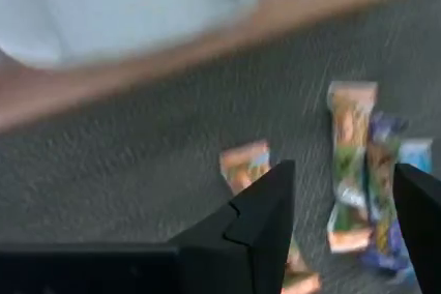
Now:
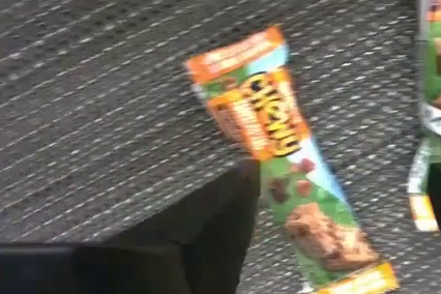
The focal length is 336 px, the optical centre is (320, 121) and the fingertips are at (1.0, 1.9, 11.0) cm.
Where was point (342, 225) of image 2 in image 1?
[292, 249]
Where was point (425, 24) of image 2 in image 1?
[335, 146]
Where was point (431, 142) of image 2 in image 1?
[338, 204]
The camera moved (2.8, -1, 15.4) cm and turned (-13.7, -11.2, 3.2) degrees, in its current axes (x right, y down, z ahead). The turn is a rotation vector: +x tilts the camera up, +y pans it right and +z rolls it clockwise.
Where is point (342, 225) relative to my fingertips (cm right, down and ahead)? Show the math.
Match in image 1: (292, 249)
Lens distortion: small
Without the rotation = (292, 249) rotated by (13.7, 11.2, -3.2) degrees = (363, 163)
Disparity in y = 163 - 225 = -62 px
Pixels from centre = 163 - 121 = 42 px
Depth = (focal length × move down - pixels from centre × move ahead) / disparity = (336 × (-1) - 42 × 15.4) / (-62) = (-336 - 646.8) / (-62) = -982.8 / (-62) = 15.9 cm
Right of the camera = (x - centre x) × depth / focal length = (342 - 320) × 15.9 / 336 = 1.0 cm
Down from the camera = (y - centre y) × depth / focal length = (225 - 121) × 15.9 / 336 = 4.9 cm
Offset = (right, down, depth) - fingertips = (1.0, 4.9, 15.9) - (1.0, 1.9, 11.0) = (0.0, 3.0, 4.9) cm
Between the fingers? no
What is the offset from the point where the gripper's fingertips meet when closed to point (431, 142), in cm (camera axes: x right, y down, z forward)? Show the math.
Match in image 1: (338, 204)
Lens distortion: small, but the point shifts too little to triangulate reliably
Depth by eye ≈ 15.1 cm
Right of the camera = (x - centre x) × depth / focal length = (431 - 320) × 15.1 / 336 = 5.0 cm
Down from the camera = (y - centre y) × depth / focal length = (142 - 121) × 15.1 / 336 = 0.9 cm
Offset = (right, down, depth) - fingertips = (5.0, 0.9, 15.1) - (1.0, 1.9, 11.0) = (4.0, -1.0, 4.1) cm
Between the fingers? no
